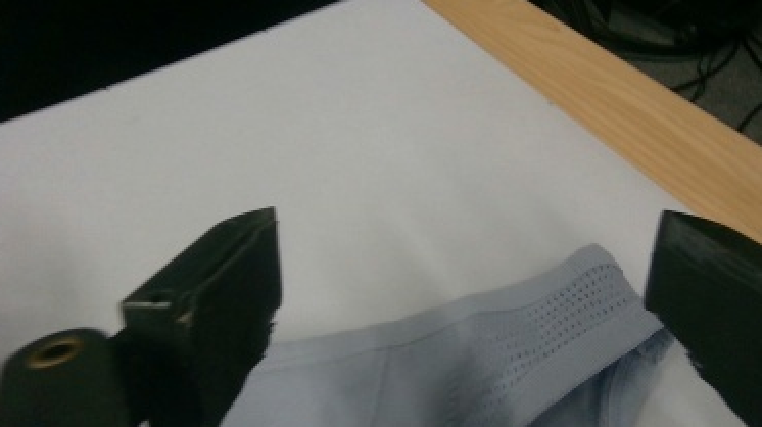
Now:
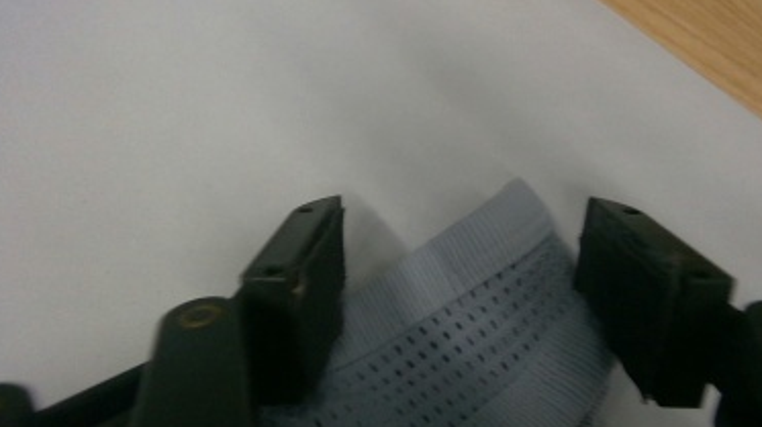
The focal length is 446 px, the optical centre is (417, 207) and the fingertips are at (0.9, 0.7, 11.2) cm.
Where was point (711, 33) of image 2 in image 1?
[733, 207]
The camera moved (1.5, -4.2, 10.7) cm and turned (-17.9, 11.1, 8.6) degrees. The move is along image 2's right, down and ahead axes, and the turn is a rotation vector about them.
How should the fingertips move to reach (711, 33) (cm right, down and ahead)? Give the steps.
Same point in image 1: (733, 207)
Lens distortion: small
With the camera's turn undone = (733, 207) rotated by (17.9, -11.1, -8.6) degrees = (619, 31)
Shift in x = 619 − 711 = -92 px
Pixels from centre = 619 − 417 = 202 px
Depth = (focal length × move right − pixels from centre × move ahead) / shift = (446 × 1.5 − 202 × 10.7) / (-92) = (669 − 2161.4) / (-92) = -1492.4 / (-92) = 16.2 cm
Right of the camera = (x − centre x) × depth / focal length = (711 − 417) × 16.2 / 446 = 10.7 cm
Down from the camera = (y − centre y) × depth / focal length = (33 − 207) × 16.2 / 446 = -6.3 cm
From the fingertips = (right, down, depth) − fingertips = (10.7, -6.3, 16.2) − (0.9, 0.7, 11.2) = (9.8, -7.0, 5.0) cm
If I closed now, would that point be between the fingertips? no
